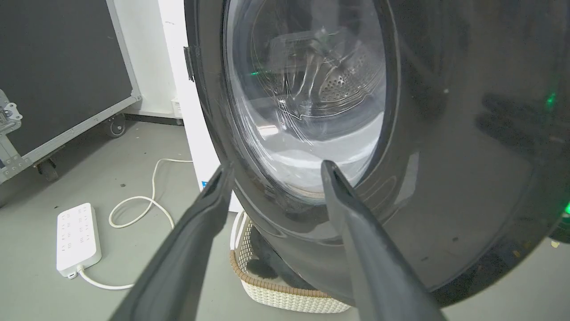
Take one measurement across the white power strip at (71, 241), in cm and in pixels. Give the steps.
True size ~ 11.5 cm
Edges: (56, 244), (98, 237)
Apparent size = sqrt((98 - 56)**2 + (244 - 237)**2) = 43 px
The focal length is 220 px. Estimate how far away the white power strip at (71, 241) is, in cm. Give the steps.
Depth = focal length * true size / apparent size = 220 * 11.5 / 43 = 58.8 cm
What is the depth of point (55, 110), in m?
0.767
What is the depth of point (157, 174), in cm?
87.5
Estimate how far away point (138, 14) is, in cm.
92.4
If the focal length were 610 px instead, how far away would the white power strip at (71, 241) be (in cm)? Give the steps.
Depth = focal length * true size / apparent size = 610 * 11.5 / 43 = 163.1 cm
